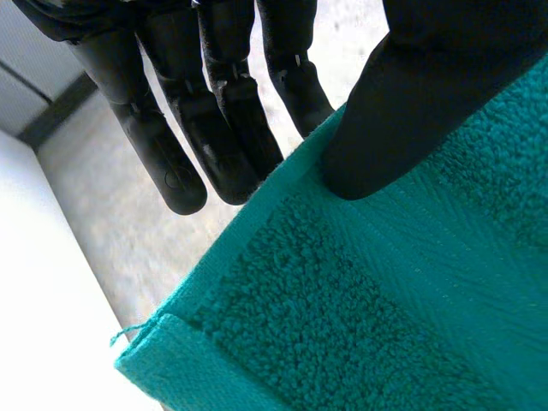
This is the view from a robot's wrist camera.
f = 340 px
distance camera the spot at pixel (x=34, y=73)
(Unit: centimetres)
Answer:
106 cm
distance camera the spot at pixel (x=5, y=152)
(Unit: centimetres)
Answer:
98 cm
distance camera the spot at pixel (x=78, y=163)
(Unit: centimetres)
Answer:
103 cm
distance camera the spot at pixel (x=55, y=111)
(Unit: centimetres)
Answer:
117 cm
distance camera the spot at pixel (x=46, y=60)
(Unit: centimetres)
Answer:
107 cm
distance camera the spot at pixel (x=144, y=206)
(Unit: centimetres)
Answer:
81 cm
